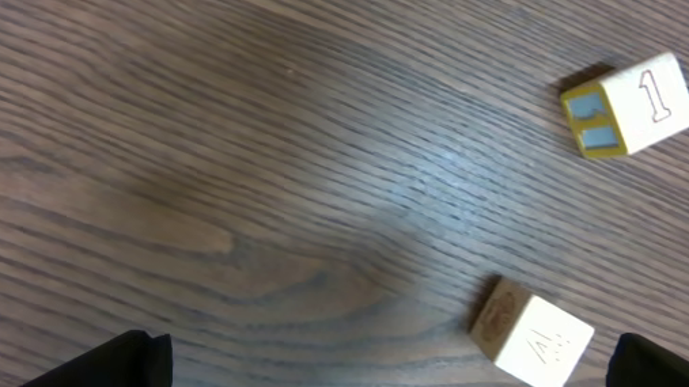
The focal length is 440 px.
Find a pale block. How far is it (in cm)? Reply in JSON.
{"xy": [529, 336], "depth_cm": 16.1}
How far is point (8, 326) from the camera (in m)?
0.168
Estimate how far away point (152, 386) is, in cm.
9.7
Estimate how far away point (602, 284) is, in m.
0.196
